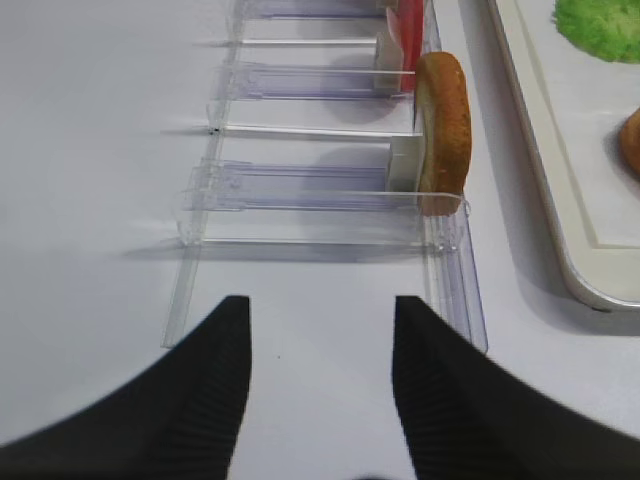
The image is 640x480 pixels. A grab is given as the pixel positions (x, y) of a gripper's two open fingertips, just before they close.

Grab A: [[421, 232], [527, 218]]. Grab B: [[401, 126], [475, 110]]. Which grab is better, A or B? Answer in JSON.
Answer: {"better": "B", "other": "misses"}

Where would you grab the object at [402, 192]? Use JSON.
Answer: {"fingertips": [[405, 126], [473, 120]]}

